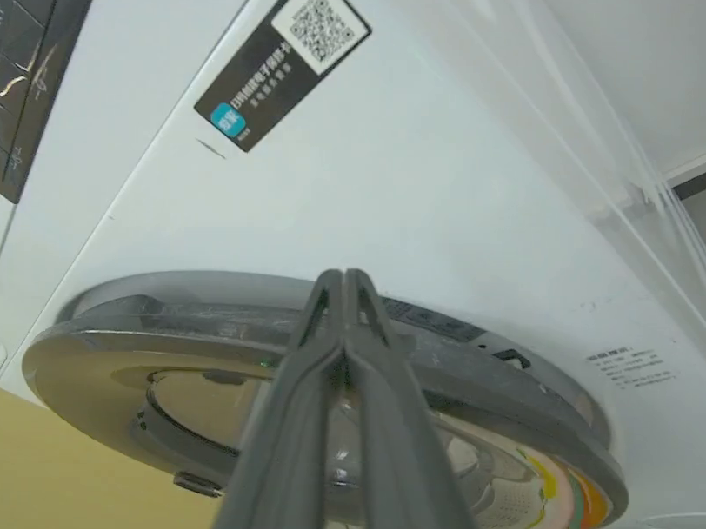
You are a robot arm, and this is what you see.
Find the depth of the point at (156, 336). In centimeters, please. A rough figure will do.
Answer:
roughly 21 cm
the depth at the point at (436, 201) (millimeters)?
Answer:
roughly 168 mm
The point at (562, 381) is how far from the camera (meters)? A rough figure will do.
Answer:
roughly 0.25 m
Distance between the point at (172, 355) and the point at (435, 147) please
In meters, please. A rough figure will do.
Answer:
roughly 0.16 m
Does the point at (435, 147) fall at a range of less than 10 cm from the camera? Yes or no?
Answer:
no
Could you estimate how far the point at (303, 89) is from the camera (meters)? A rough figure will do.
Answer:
roughly 0.14 m
